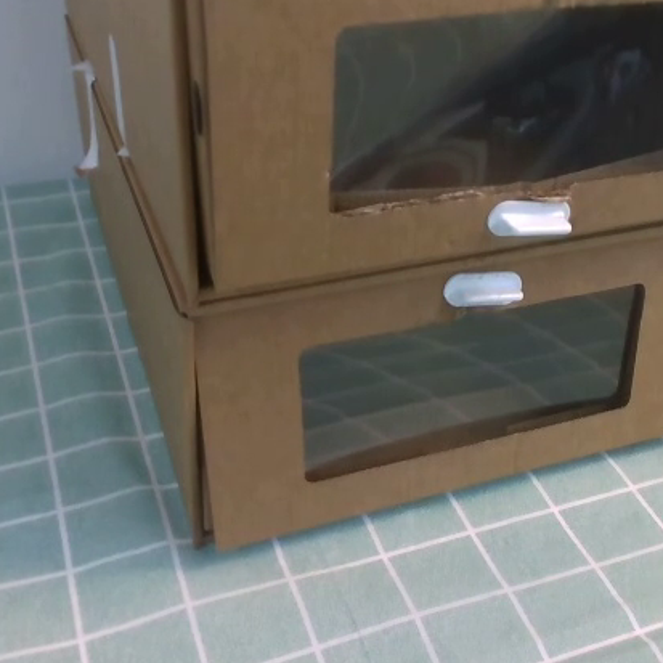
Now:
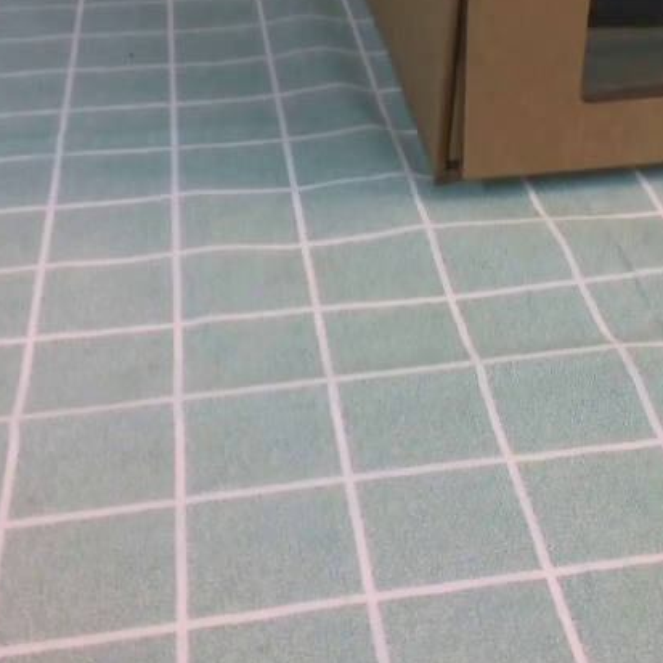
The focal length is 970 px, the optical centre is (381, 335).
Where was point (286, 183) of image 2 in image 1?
[62, 566]
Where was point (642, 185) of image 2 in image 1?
[368, 527]
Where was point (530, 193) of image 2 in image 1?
[276, 548]
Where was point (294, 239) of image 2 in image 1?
[71, 634]
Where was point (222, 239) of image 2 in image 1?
[6, 645]
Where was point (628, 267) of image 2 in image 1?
[354, 627]
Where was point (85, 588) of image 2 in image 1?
out of view
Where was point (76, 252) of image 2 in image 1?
out of view
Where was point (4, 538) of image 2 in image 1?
out of view
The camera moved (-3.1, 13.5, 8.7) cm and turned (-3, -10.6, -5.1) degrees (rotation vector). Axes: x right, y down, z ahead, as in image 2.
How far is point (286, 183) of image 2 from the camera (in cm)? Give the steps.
Same point in image 1: (62, 566)
Lens distortion: small
Corrected for the turn = (62, 566) rotated by (3, 10.6, 5.1) degrees = (238, 484)
Shift in y = 484 - 183 = 301 px
Pixels from centre = 484 - 335 = 149 px
Depth = (focal length * move down - pixels from centre * move ahead) / shift = (970 * 13.5 - 149 * 8.7) / 301 = (13095 - 1296.3) / 301 = 11798.7 / 301 = 39.2 cm
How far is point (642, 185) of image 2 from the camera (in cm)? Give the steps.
Same point in image 1: (368, 527)
Lens distortion: small
Corrected for the turn = (368, 527) rotated by (3, 10.6, 5.1) degrees = (533, 483)
Shift in y = 483 - 185 = 298 px
Pixels from centre = 483 - 335 = 148 px
Depth = (focal length * move down - pixels from centre * move ahead) / shift = (970 * 13.5 - 148 * 8.7) / 298 = (13095 - 1287.6) / 298 = 11807.4 / 298 = 39.6 cm
